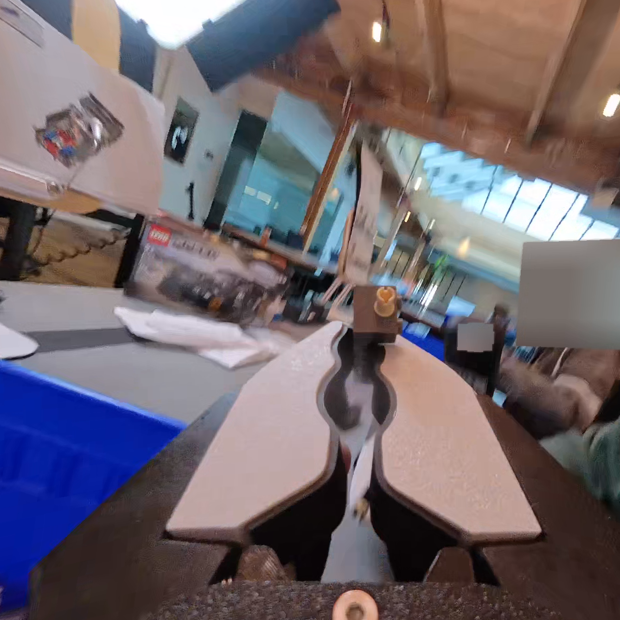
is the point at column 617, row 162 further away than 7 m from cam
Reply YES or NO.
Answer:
NO
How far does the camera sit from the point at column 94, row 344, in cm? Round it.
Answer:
47 cm
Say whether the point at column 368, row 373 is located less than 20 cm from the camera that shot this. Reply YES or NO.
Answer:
YES
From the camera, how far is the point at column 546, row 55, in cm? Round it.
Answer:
365 cm
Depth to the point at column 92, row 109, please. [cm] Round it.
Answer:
42 cm
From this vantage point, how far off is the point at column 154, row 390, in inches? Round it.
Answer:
16 in
